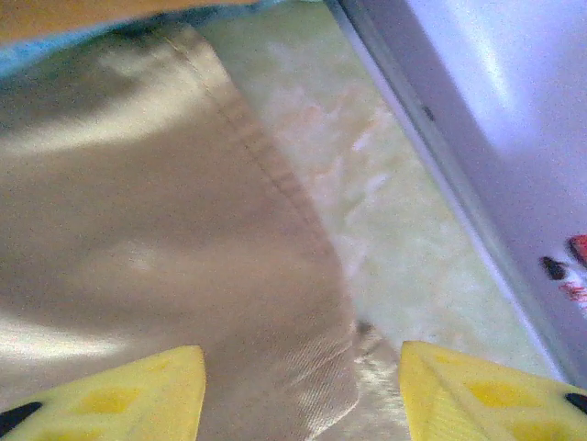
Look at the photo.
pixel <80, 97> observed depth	6.6 inches
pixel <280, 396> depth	7.5 inches
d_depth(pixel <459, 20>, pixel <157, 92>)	1.2 inches
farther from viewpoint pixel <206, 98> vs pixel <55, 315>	pixel <206, 98>
